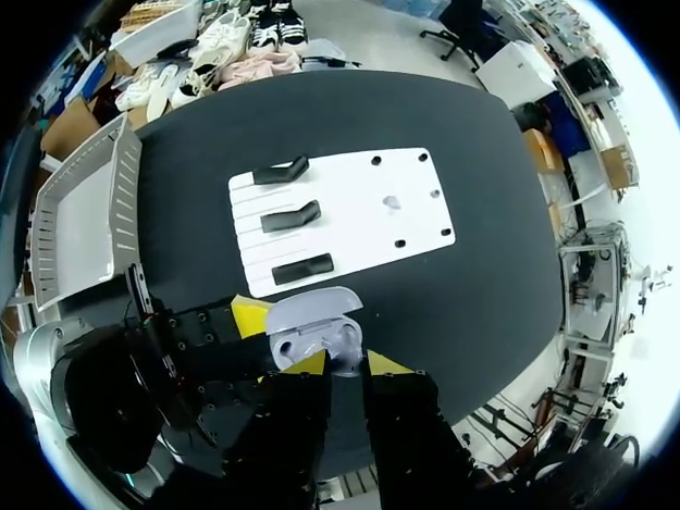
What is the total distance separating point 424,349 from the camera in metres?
0.311

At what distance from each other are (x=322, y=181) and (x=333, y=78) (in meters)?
0.210

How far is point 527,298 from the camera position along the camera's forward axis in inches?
14.32

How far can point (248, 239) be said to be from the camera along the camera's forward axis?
26.7cm

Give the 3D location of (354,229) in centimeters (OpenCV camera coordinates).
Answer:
(1.8, -3.2, 29.2)

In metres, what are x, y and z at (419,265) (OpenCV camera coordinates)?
(0.113, 0.015, 0.315)

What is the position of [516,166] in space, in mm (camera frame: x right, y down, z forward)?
(397, -208, 381)

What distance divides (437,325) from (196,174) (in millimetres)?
421

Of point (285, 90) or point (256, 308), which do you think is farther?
point (285, 90)

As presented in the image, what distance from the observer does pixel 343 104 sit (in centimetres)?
31.0

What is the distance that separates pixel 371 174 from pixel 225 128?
230 millimetres

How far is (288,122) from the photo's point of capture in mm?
293

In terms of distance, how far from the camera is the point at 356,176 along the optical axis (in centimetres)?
29.7

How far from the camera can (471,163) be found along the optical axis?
1.145 feet

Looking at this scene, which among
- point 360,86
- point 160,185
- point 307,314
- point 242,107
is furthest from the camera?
point 360,86

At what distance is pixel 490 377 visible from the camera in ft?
1.106

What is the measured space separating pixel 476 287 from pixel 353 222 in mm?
235

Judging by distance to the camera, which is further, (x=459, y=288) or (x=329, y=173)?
(x=459, y=288)

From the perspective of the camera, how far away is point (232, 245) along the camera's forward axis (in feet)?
0.887

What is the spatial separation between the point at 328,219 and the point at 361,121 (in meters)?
0.172

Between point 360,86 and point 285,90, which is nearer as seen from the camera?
point 285,90

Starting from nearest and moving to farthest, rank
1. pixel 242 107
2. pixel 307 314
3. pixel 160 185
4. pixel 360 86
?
1. pixel 307 314
2. pixel 160 185
3. pixel 242 107
4. pixel 360 86

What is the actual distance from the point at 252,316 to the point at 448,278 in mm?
302
